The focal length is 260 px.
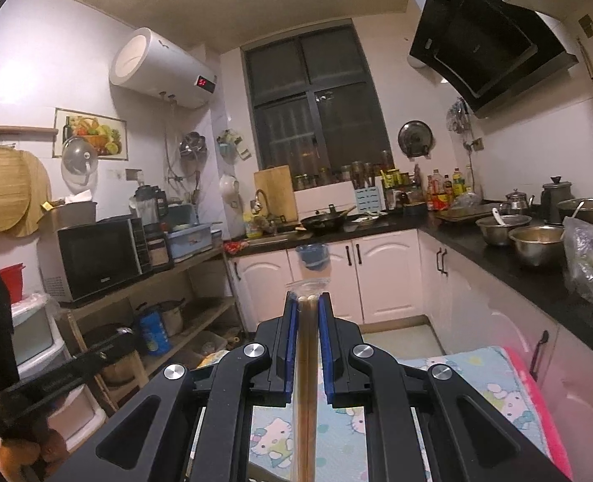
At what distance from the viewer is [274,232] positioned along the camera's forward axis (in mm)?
2021

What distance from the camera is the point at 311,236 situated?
161.0 centimetres

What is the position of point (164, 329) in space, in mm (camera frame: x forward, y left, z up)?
(1059, 634, -421)

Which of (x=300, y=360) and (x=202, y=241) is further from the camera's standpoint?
(x=202, y=241)

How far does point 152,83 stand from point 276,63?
1341mm

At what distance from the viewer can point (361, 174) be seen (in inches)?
78.34

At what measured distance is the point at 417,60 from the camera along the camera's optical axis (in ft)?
5.141

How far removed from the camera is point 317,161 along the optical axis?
2.150m

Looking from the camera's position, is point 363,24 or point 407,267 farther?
point 363,24

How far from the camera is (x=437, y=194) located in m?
1.514

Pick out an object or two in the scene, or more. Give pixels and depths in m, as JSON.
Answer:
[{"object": "table", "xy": [478, 372], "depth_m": 0.376}]

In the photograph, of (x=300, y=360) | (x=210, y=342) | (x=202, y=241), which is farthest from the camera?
(x=202, y=241)

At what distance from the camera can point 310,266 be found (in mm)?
1540

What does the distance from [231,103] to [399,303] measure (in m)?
2.195

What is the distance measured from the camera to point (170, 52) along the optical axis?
115.4 centimetres

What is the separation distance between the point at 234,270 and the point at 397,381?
1.738 m

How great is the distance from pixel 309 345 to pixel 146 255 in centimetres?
119.5

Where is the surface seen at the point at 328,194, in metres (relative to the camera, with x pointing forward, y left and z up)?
(2.054, -0.260, 0.375)
